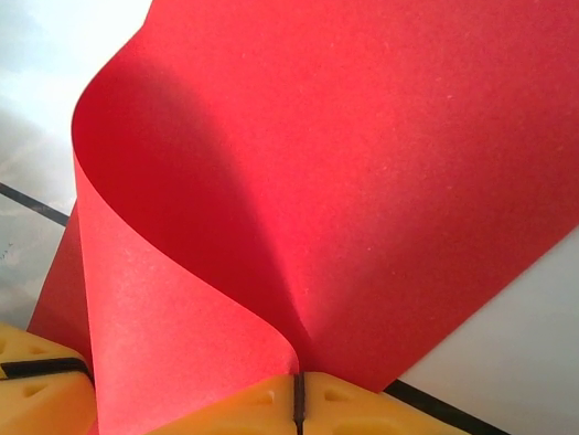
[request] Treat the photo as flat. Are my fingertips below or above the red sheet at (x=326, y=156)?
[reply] Below.
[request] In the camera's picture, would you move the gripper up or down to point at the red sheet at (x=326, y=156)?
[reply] Up.
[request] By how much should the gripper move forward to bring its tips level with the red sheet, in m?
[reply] 0.011 m.
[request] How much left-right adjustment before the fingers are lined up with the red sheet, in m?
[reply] 0.005 m to the right.
